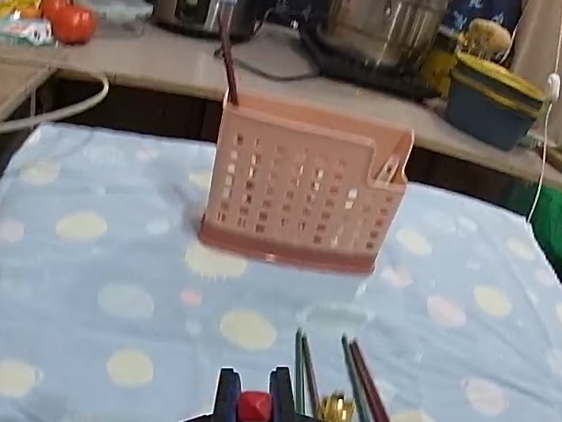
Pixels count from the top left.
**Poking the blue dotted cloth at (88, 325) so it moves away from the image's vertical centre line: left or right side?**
right

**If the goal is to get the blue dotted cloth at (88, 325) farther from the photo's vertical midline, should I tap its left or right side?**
right

